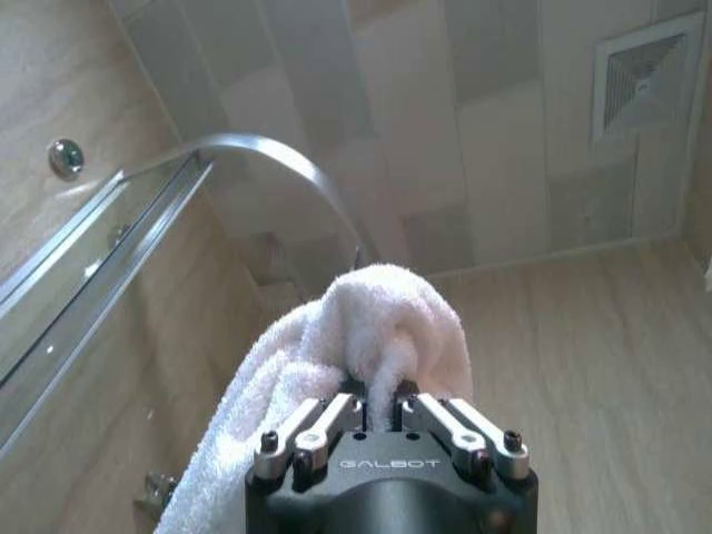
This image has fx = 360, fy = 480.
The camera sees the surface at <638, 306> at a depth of 50.3 in.
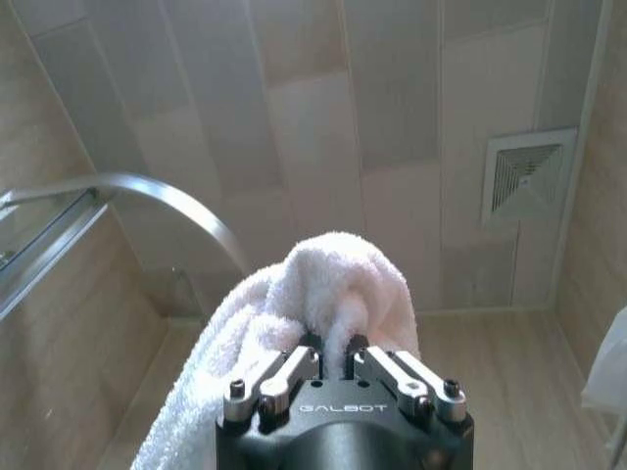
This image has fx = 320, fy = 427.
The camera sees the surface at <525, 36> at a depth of 38.3 in.
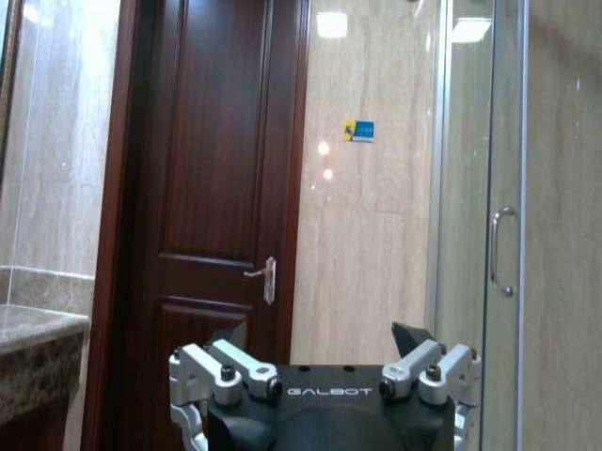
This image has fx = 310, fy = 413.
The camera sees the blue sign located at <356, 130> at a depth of 47.4 in.
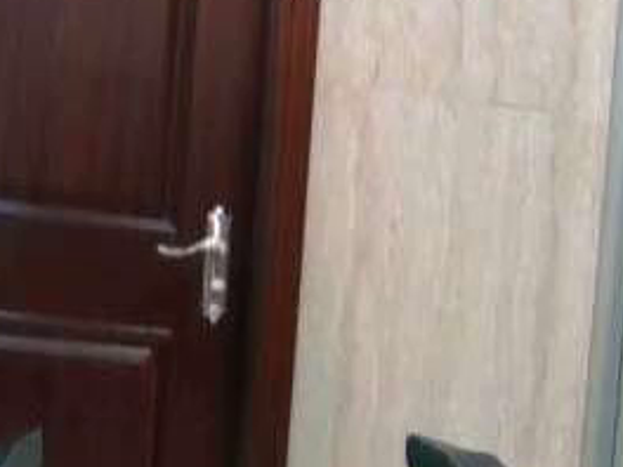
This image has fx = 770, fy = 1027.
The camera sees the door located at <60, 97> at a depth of 46.7 in.
